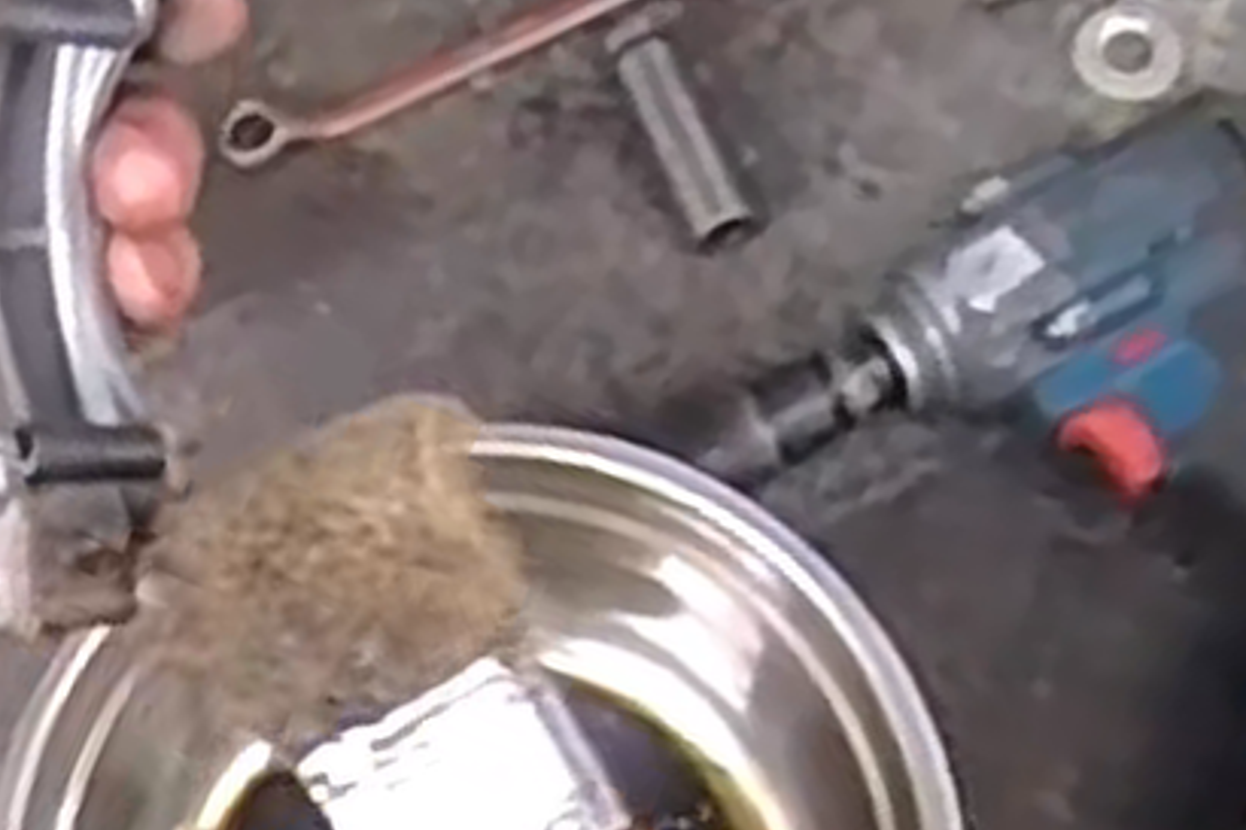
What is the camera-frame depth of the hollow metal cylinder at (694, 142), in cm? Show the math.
Edge pixels: (631, 38), (732, 241)
Physical size across the line of sight ≈ 7.3 cm
Apparent size = √((732 - 631)² + (241 - 38)²) = 227 px
Focal length ≈ 2420 px
Depth = focal length · physical size / apparent size = 2420 · 7.3 / 227 = 77.8 cm
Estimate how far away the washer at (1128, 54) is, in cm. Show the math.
Edge pixels: (1069, 53), (1187, 53)
Physical size across the line of sight ≈ 3.8 cm
Apparent size = 1187 - 1069 = 118 px
Depth = focal length · physical size / apparent size = 2420 · 3.8 / 118 = 77.9 cm
